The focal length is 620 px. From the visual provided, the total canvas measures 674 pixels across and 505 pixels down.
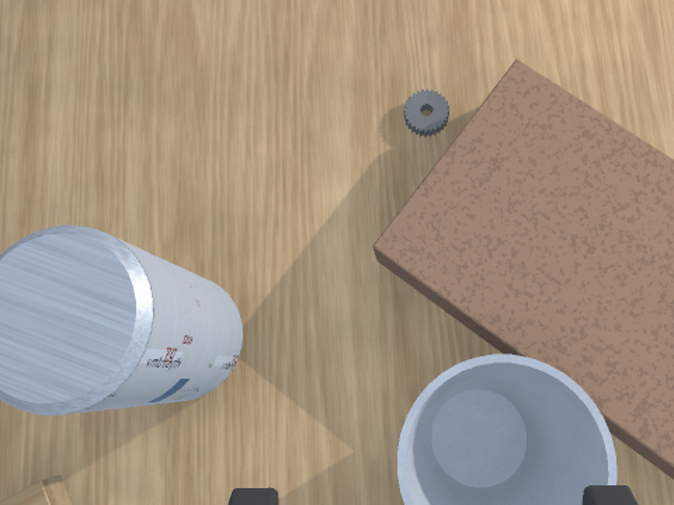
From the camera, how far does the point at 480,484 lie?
30.0cm

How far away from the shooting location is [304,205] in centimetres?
34.3

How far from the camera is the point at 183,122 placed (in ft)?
1.19

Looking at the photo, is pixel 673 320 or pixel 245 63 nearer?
pixel 673 320

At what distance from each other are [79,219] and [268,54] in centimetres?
14.3

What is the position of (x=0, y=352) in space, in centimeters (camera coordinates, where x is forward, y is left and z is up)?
(21.8, 11.3, -3.4)

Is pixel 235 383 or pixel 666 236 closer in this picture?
pixel 666 236

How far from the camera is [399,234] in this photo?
0.29 metres

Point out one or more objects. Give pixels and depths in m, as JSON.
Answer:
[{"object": "gear", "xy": [426, 104], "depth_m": 0.338}, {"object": "cup", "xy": [503, 438], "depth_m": 0.302}, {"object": "box", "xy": [618, 278], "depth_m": 0.275}, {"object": "can", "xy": [97, 326], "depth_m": 0.216}]

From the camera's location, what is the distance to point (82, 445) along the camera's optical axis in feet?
1.09

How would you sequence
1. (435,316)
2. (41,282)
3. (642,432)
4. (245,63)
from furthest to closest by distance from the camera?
(245,63) → (435,316) → (642,432) → (41,282)

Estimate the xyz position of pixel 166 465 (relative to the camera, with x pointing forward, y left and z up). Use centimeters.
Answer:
(32.5, 8.7, -10.9)

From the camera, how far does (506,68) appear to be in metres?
0.34

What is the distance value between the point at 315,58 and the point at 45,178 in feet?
0.55

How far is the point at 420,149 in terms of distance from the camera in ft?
1.12

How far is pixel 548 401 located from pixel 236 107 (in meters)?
0.23

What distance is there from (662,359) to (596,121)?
115mm

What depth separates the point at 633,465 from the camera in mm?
296
